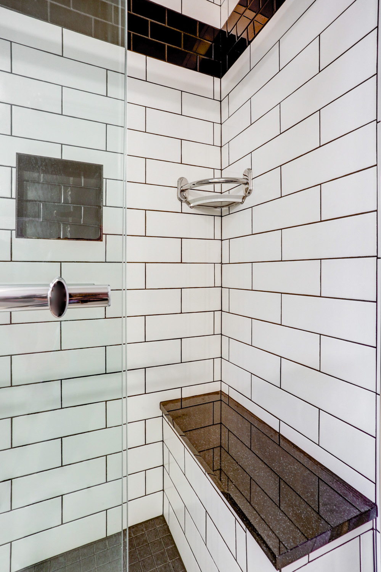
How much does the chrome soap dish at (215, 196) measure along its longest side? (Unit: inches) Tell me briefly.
Measured along its longest side, the chrome soap dish at (215, 196) is about 10.6 inches.

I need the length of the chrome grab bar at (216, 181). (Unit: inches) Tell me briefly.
Measured end to end, the chrome grab bar at (216, 181) is approximately 10.6 inches.

